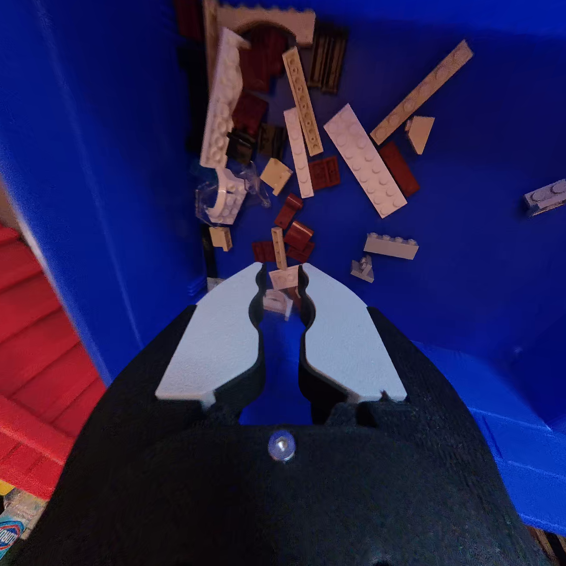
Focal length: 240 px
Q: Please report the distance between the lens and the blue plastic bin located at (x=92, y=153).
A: It's roughly 99 mm from the lens.
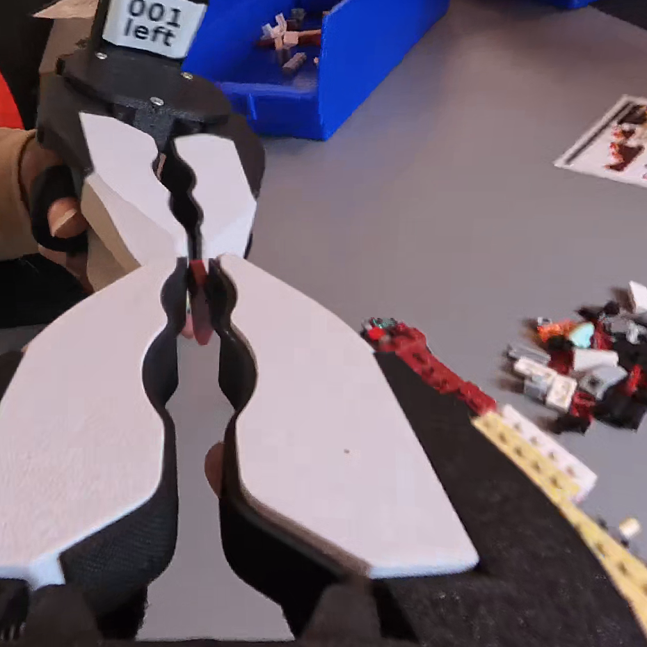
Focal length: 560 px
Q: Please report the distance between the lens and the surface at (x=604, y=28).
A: It's roughly 538 mm from the lens.
